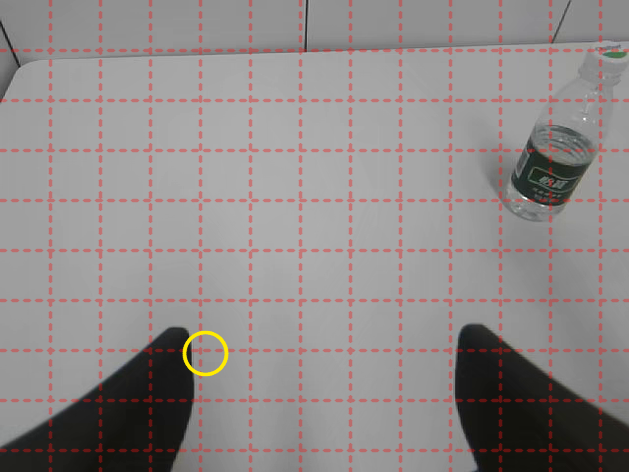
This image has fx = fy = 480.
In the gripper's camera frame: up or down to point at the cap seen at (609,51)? up
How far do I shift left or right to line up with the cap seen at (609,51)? 23.9 centimeters right
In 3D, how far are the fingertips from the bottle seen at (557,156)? about 40.0 centimeters
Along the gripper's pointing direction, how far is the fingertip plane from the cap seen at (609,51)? about 32.8 centimeters
